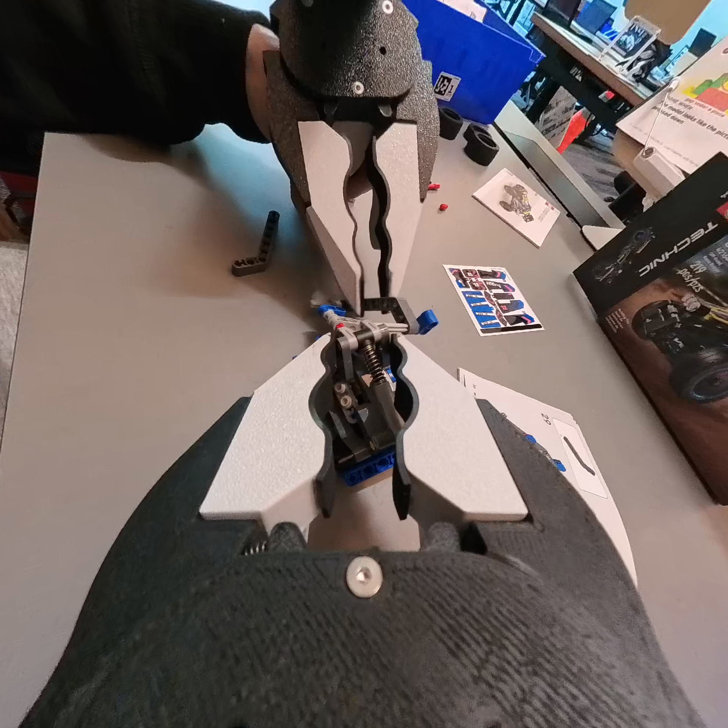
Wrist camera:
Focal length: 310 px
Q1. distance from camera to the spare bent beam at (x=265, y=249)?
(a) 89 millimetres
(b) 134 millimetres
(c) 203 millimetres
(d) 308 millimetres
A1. c

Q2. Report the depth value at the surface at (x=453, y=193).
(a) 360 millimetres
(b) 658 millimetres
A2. a

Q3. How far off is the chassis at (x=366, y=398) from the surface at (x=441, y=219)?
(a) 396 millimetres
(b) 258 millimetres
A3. b

